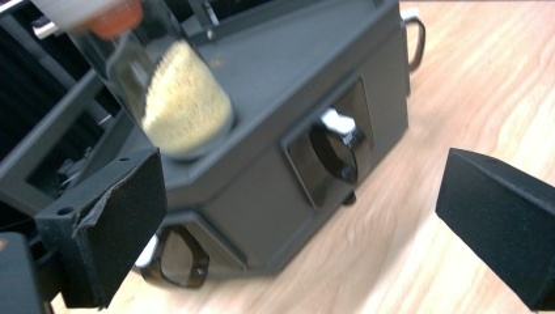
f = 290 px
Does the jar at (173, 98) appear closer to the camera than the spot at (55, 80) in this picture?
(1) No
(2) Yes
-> (2) Yes
